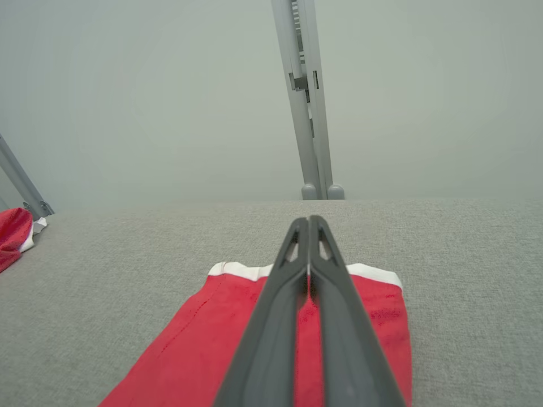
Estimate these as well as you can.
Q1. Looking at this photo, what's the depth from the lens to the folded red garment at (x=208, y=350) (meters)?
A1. 0.170

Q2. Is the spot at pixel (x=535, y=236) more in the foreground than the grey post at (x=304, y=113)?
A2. yes

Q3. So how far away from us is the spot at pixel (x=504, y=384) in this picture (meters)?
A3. 0.144

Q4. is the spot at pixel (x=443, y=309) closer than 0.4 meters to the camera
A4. yes

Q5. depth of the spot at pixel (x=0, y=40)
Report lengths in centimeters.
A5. 75.7

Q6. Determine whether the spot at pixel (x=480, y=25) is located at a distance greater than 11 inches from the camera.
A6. yes

